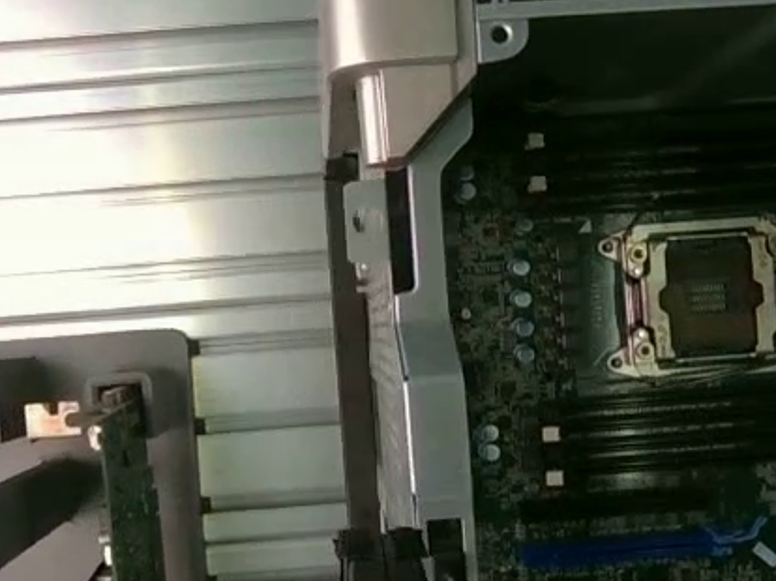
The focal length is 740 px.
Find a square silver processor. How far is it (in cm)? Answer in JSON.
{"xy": [707, 282], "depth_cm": 35.4}
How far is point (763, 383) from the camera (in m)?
0.35
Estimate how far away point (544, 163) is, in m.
0.35
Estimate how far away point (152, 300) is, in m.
0.37
